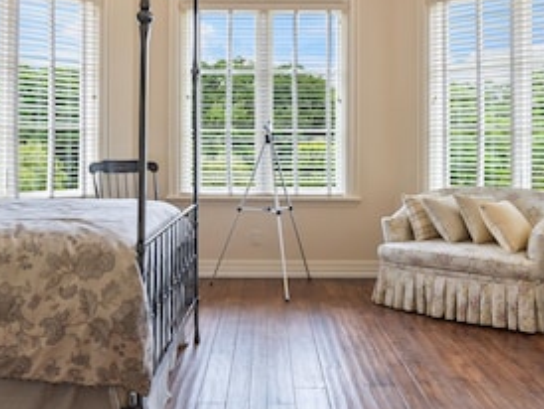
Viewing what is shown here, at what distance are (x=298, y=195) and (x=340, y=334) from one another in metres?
1.76

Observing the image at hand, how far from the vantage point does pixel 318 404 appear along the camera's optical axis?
9.85ft

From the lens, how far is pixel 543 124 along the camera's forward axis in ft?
15.9

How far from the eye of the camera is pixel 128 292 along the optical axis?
223 cm

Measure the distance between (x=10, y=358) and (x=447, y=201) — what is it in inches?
134

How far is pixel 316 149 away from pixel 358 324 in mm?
1802

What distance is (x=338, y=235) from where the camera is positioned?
5601 millimetres

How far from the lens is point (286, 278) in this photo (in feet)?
17.5

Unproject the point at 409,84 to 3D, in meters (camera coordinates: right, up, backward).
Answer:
(1.17, 1.04, -5.41)

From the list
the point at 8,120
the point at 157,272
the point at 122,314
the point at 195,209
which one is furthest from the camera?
the point at 8,120

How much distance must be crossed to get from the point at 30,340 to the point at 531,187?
3943mm

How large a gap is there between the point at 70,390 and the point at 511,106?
3.97 m

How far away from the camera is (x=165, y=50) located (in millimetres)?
5378

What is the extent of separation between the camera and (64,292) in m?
2.21

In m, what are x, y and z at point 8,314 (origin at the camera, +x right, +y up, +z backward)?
(-0.89, -0.36, -2.20)

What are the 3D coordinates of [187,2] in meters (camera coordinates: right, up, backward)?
(-0.73, 1.74, -5.37)

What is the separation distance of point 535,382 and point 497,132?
2.33m

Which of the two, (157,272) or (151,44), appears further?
(151,44)

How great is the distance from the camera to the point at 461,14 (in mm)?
5158

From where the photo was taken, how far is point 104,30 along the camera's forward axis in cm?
517

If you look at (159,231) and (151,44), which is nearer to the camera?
(159,231)

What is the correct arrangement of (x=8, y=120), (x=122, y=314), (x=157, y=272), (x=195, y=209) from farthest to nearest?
1. (x=8, y=120)
2. (x=195, y=209)
3. (x=157, y=272)
4. (x=122, y=314)

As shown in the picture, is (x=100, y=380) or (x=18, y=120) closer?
(x=100, y=380)
